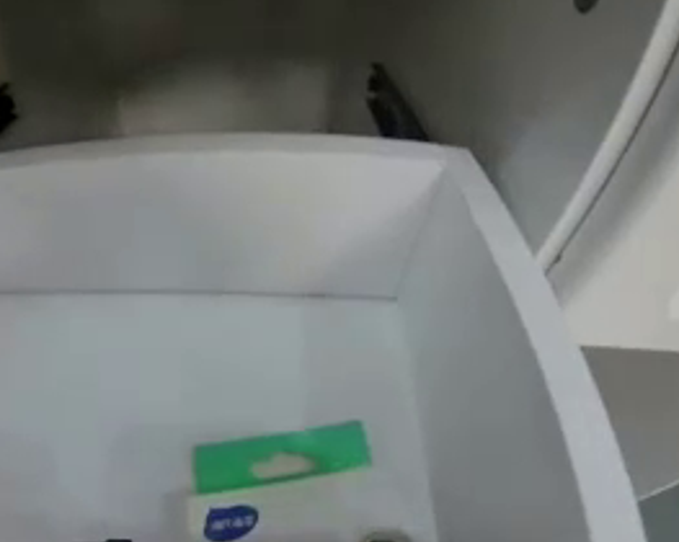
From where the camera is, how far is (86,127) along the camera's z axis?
1.418 feet

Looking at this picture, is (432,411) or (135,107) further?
(135,107)

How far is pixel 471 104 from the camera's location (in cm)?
19.8

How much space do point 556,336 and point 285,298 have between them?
0.397ft

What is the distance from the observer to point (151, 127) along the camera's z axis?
53.3 cm

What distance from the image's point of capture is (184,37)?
47.0 centimetres

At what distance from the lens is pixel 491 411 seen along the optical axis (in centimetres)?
11.4

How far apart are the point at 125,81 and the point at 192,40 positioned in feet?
0.365

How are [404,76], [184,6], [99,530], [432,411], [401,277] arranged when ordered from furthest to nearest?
[184,6], [404,76], [401,277], [432,411], [99,530]

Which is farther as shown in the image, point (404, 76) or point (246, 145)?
point (404, 76)

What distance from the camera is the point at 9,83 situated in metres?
0.293

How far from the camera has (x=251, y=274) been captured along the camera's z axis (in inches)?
7.01

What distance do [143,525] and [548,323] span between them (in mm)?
150

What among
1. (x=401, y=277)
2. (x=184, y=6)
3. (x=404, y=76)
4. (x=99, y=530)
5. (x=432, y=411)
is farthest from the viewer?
(x=184, y=6)

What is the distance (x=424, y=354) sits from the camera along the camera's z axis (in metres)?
0.164

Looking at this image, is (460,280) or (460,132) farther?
(460,132)

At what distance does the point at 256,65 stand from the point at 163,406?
500 millimetres

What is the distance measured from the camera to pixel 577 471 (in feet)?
0.256

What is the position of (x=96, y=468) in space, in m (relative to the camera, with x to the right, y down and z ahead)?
(-0.093, 0.075, 0.119)

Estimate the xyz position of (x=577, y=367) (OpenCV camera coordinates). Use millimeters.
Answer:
(64, 23, 98)

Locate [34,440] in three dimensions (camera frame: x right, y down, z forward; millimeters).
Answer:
(-125, 67, 120)

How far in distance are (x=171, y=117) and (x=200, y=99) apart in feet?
0.165

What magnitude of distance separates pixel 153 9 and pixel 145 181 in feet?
1.505
